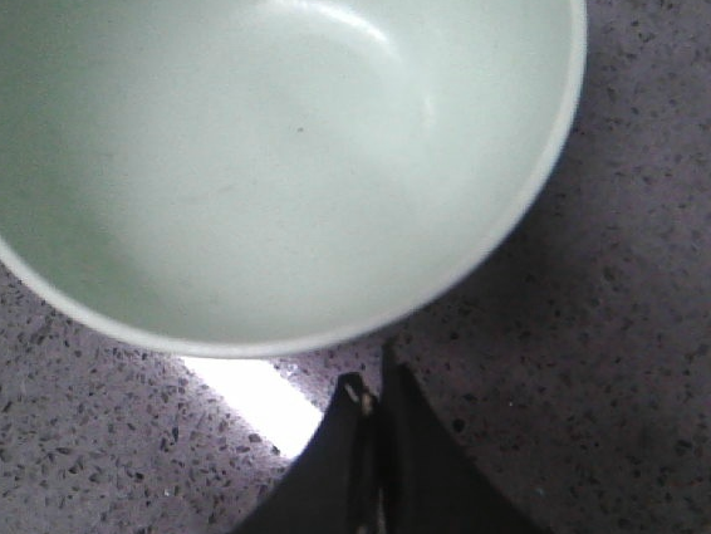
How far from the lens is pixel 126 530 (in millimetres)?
166

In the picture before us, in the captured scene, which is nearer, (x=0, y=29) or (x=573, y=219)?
(x=0, y=29)

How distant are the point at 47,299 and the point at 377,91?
3.88 inches

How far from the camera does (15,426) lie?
17.3 centimetres

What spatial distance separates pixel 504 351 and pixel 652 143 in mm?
71

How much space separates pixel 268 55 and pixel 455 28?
52mm

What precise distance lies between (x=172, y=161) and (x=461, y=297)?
85mm

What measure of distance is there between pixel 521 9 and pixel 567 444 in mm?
106

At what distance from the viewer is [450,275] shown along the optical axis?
114 mm

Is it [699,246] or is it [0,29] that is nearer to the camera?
[0,29]

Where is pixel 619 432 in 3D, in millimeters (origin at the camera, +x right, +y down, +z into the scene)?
(67, 42, 159)

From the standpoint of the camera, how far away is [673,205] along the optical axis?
0.17m

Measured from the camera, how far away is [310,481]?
7.8cm

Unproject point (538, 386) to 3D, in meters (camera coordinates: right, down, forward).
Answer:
(0.048, 0.031, 0.162)

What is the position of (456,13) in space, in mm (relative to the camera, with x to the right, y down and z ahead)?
(25, -62, 151)

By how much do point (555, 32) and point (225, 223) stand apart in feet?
0.30

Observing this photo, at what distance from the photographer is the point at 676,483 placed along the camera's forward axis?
15.6cm

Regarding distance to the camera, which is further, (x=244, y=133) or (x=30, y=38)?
(x=244, y=133)

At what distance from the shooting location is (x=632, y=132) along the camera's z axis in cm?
17.1

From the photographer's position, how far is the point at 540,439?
6.30 inches

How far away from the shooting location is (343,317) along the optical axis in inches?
4.90
